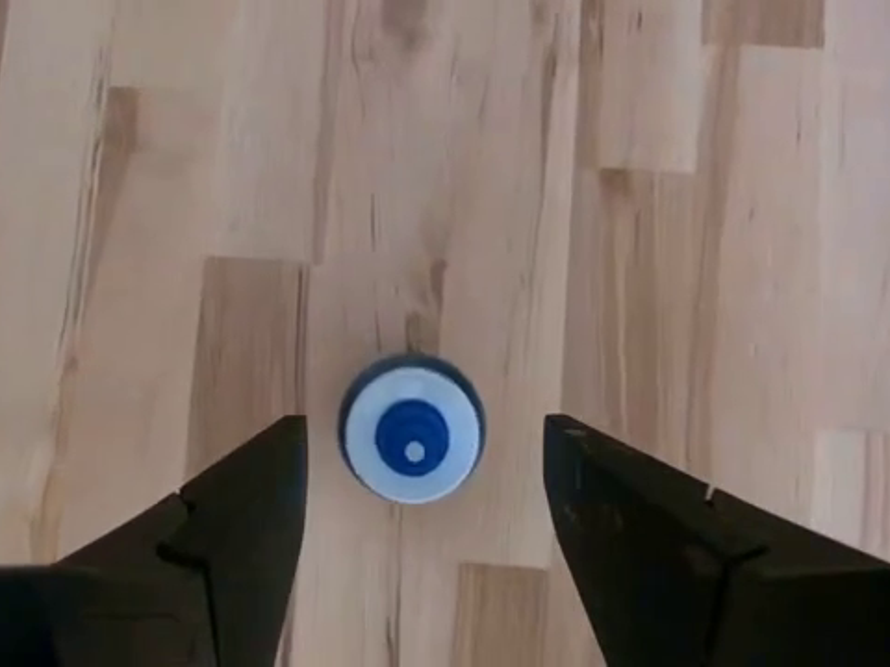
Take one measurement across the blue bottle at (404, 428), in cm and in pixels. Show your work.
Physical size: about 2.9 cm
Edges: (340, 428), (484, 428)
Size in pixels = 484 - 340 = 144 px
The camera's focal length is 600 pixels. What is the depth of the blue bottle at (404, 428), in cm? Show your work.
Distance = focal length * physical size / size in pixels = 600 * 2.9 / 144 = 12.1 cm
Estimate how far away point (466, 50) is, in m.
0.221
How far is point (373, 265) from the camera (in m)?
0.216
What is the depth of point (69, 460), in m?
0.215
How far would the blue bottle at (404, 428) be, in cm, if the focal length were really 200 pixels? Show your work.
Distance = focal length * physical size / size in pixels = 200 * 2.9 / 144 = 4.0 cm
